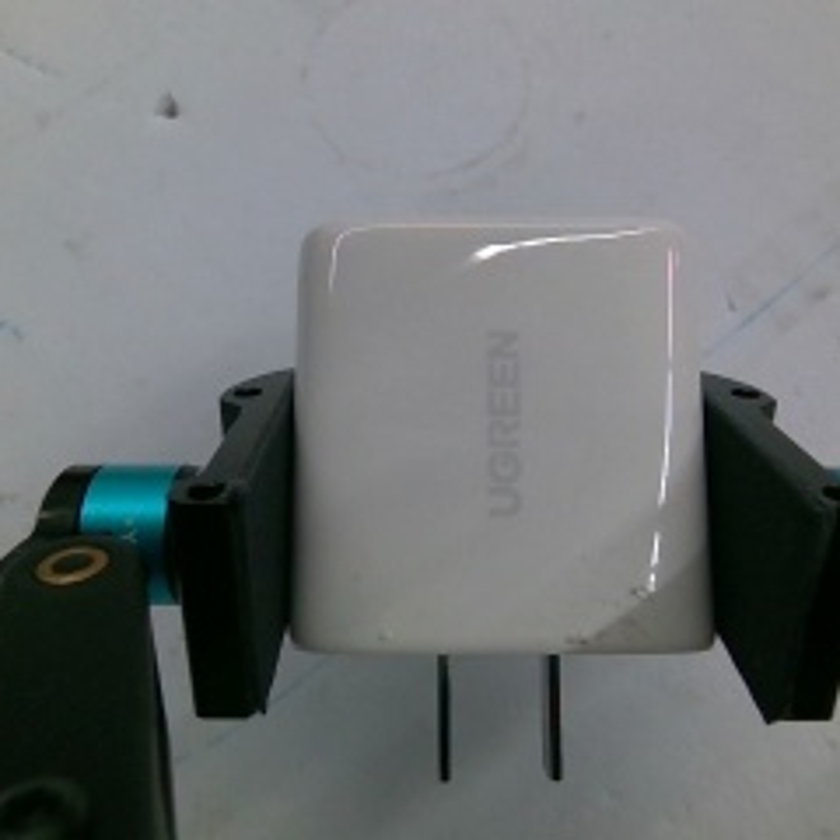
How much jaw opening does the white UGREEN charger require, in cm? Round it. Maybe 5 cm.
How far into the scene is the white UGREEN charger, counting from the camera, in cm? Round it. Roughly 9 cm.
